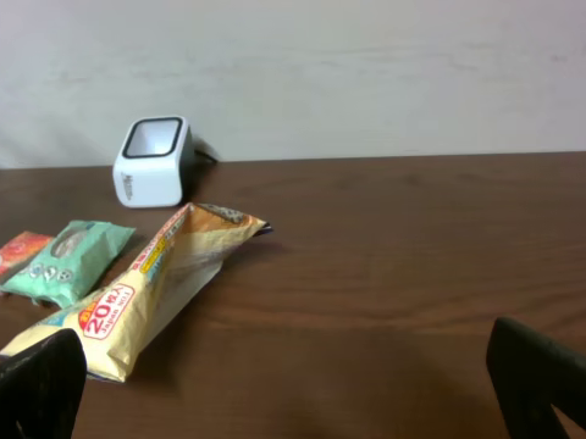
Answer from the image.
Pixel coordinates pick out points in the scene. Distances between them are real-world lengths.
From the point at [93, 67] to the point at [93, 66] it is 0.2 cm.
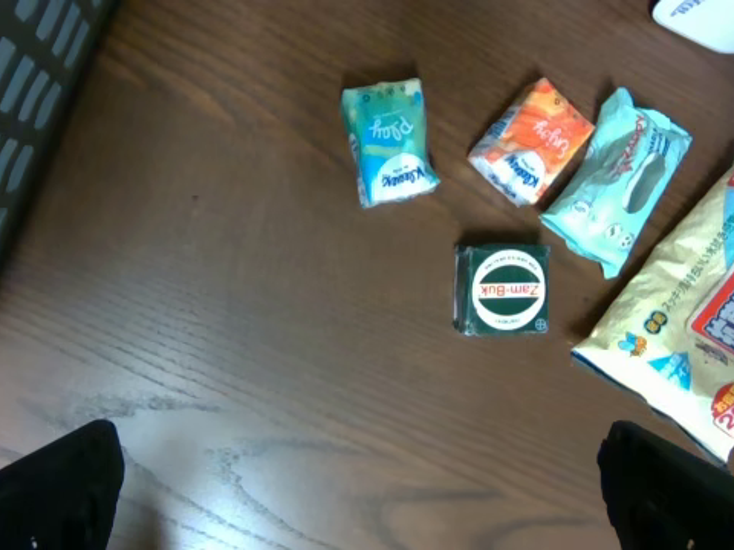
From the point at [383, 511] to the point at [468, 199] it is 23.6 cm.
